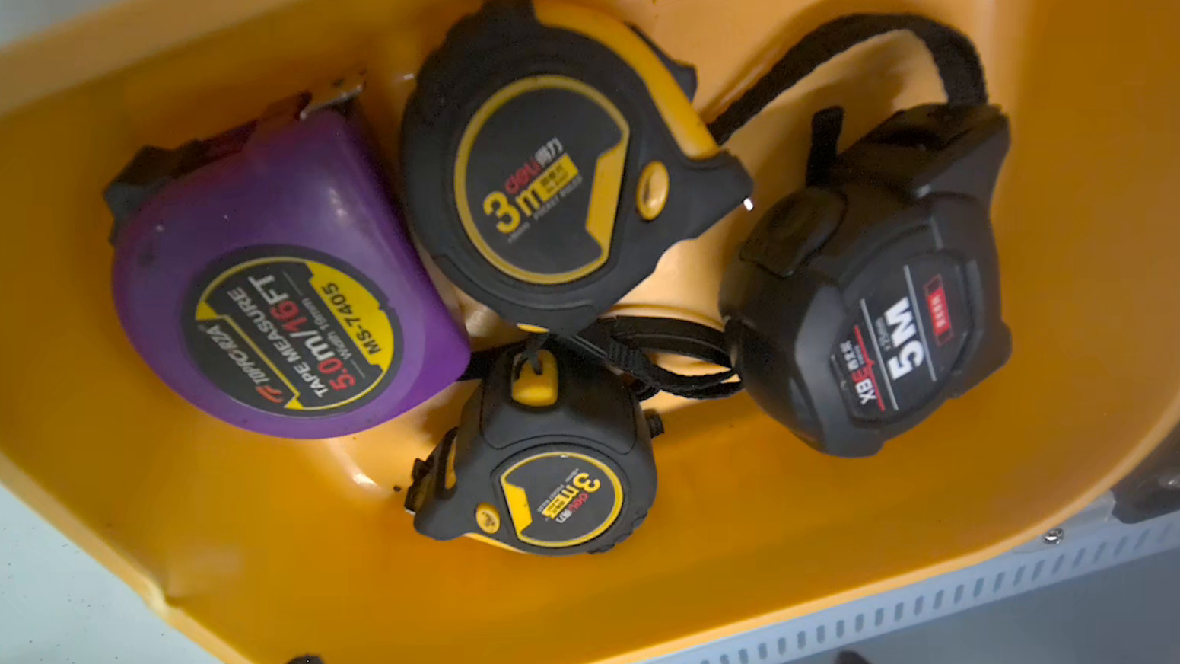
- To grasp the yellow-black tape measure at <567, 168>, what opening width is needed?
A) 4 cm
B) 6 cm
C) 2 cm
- B)
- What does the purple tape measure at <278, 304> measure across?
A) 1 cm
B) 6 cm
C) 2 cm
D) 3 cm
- B)
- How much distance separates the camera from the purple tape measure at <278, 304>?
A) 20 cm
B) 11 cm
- B)
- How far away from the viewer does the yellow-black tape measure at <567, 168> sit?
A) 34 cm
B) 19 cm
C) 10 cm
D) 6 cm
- C)
